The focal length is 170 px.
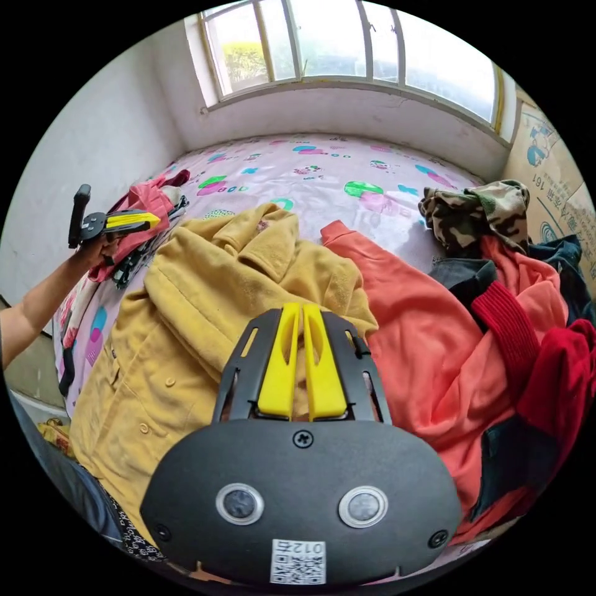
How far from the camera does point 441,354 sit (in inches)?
8.15

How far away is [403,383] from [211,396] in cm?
31.1

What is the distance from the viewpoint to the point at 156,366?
0.281 m

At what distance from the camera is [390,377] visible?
22.8cm

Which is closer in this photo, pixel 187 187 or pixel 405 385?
pixel 405 385

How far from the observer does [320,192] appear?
0.555 meters

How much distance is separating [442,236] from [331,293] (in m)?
0.368

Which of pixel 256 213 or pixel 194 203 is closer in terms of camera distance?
pixel 256 213

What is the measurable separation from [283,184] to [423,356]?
727mm

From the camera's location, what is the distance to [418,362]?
20.8 centimetres

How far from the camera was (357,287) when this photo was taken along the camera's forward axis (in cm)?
31.4

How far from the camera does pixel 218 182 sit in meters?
0.711

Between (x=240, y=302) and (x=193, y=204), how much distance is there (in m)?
0.665

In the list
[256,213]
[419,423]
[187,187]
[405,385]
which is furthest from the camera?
[187,187]

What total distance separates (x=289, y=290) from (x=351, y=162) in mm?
833

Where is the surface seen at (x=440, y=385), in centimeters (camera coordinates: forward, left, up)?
(18.8, -21.2, -12.4)

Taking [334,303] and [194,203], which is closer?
[334,303]

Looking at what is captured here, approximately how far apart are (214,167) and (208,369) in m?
1.253

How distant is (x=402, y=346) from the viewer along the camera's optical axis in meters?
0.246

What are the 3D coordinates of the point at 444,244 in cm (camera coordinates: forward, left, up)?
(37.9, -42.3, 16.4)

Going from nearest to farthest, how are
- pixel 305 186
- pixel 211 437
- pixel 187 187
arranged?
pixel 211 437 → pixel 305 186 → pixel 187 187

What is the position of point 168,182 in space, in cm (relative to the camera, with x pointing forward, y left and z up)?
(77.0, 82.7, 76.6)

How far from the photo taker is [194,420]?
22.2cm
